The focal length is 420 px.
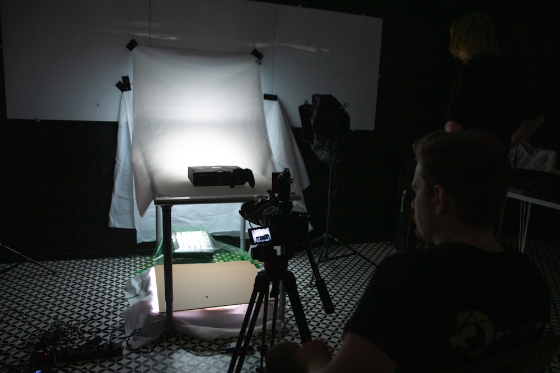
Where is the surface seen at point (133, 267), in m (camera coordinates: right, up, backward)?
(-1.04, -0.57, -2.95)

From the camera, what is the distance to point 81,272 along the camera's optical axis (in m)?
2.84

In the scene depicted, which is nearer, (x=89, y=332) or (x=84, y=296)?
(x=89, y=332)

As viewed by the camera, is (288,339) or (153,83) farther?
(153,83)

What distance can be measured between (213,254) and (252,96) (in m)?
1.15

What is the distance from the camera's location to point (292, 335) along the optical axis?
7.13 ft

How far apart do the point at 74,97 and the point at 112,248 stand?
1.12 m

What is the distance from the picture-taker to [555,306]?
2566mm

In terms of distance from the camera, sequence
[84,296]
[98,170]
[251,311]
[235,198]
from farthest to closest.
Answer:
[98,170] > [84,296] > [235,198] > [251,311]

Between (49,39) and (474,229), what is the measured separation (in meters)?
2.83

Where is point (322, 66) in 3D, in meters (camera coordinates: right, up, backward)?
(0.33, 0.93, -3.23)

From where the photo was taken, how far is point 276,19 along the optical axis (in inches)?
120

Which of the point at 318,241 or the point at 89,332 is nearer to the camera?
the point at 89,332

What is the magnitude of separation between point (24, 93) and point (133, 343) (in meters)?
1.79

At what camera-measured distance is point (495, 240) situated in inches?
31.5

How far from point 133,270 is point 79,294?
420mm

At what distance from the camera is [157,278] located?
97.0 inches

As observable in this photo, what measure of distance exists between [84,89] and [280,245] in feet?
6.81

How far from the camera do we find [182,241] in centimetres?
288

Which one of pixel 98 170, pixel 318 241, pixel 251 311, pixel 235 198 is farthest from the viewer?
pixel 318 241

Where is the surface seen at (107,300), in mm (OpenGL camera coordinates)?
(-1020, -673, -2465)

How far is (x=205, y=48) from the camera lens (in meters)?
2.90

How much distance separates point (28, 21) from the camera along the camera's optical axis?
103 inches
